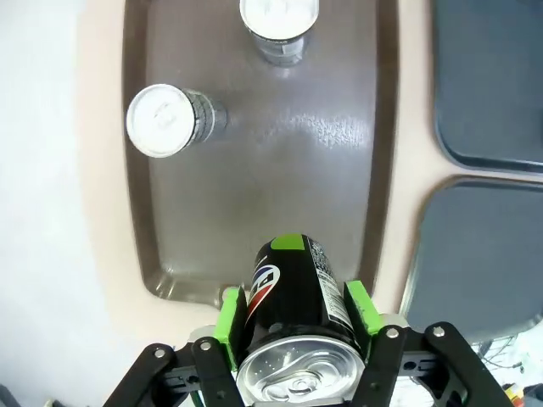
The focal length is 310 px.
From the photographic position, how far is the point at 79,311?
1.437ft

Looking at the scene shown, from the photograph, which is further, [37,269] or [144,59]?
[37,269]

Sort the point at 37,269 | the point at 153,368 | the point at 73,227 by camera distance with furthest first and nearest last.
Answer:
the point at 37,269 > the point at 73,227 > the point at 153,368

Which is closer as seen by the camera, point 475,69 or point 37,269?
point 475,69

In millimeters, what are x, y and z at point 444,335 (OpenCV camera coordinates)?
(63, 47, 94)

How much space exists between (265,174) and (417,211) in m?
0.18

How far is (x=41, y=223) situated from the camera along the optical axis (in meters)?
0.38

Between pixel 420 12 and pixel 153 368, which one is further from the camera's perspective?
pixel 420 12

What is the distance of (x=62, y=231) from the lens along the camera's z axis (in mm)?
383

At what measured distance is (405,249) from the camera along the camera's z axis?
0.35 m

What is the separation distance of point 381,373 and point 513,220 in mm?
389

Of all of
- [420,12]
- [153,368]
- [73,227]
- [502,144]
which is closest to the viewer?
[153,368]

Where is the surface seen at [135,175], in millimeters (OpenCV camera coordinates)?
(-156, -36, 328)

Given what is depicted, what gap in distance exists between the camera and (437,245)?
348mm

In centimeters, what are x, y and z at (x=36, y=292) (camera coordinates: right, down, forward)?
(-44.0, 15.8, 43.9)

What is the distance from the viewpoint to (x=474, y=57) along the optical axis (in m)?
0.27

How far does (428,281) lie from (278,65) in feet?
1.06

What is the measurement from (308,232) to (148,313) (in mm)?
268

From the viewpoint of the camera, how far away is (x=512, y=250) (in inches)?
13.56

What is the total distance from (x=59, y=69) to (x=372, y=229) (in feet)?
1.46

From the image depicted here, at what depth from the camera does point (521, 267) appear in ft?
1.16

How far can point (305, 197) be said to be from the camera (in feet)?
1.11
